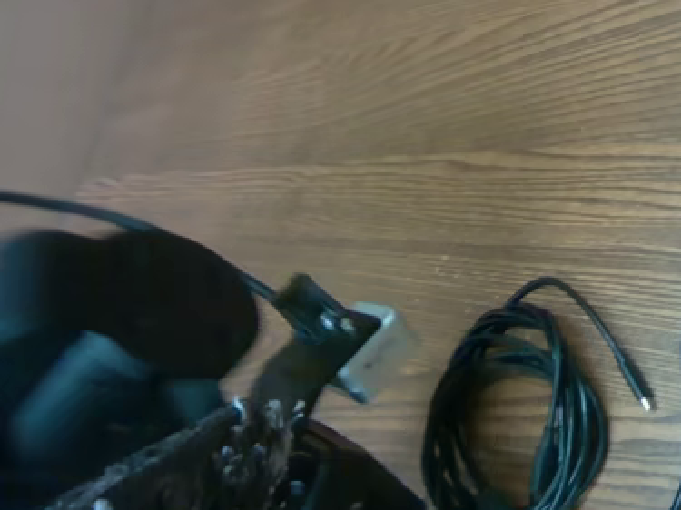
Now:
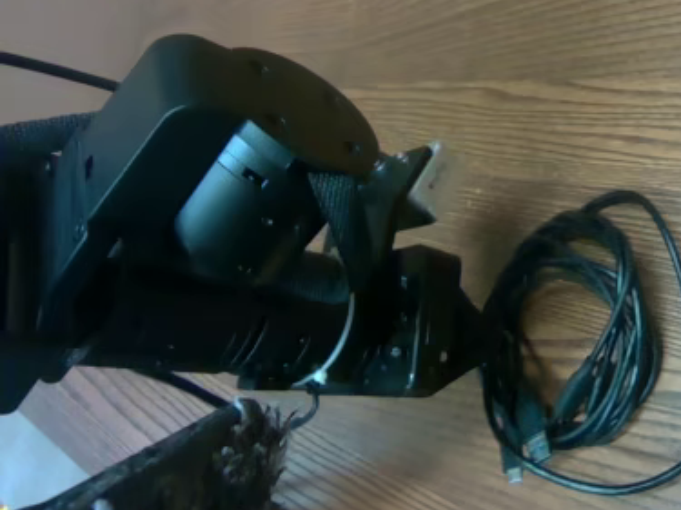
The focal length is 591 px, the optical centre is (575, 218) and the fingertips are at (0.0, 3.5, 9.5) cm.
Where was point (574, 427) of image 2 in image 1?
[535, 505]
